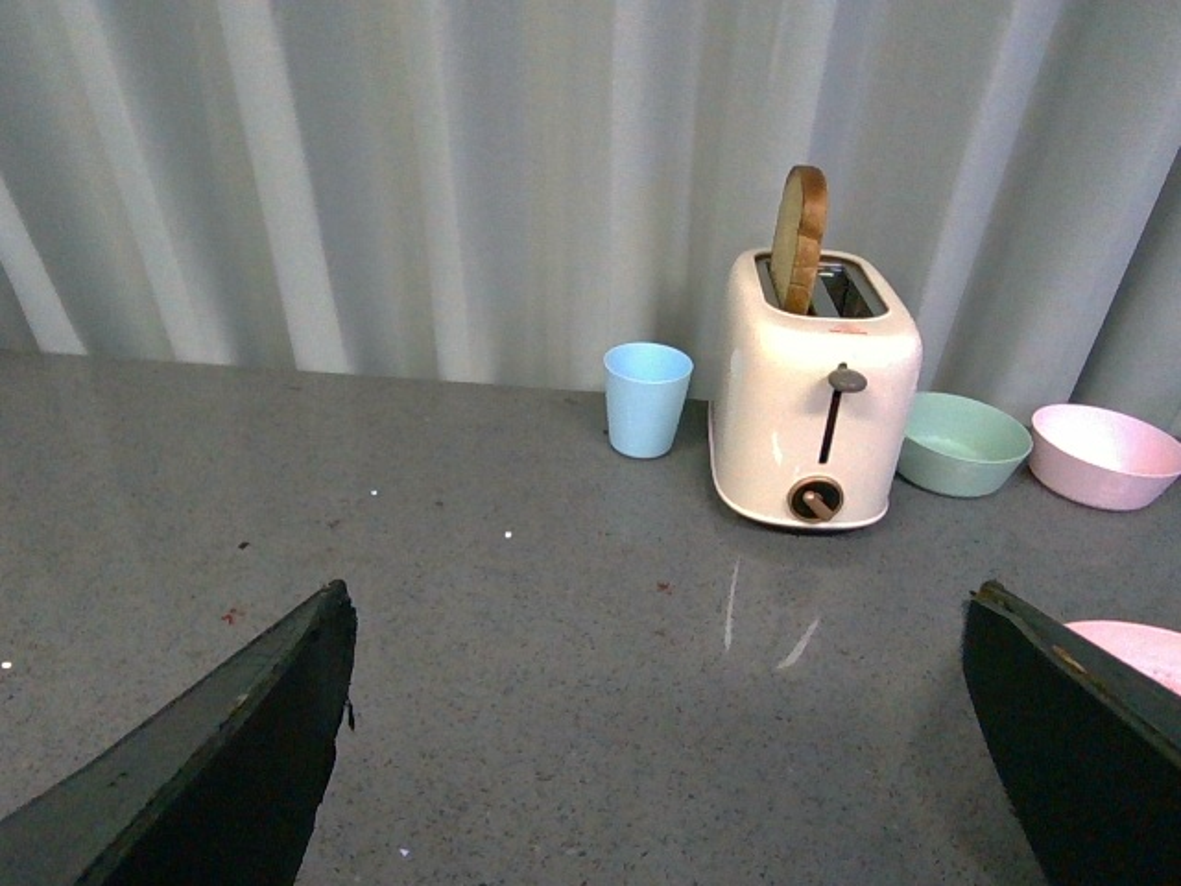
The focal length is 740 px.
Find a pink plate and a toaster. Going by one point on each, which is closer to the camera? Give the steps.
Pink plate: at (1146, 646), depth ≈ 44.3 cm
Toaster: at (809, 410), depth ≈ 50.4 cm
Comparison: 44.3 < 50.4
Closer: pink plate
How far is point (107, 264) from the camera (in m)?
0.78
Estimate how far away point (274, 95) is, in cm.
63.3
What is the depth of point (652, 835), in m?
0.36
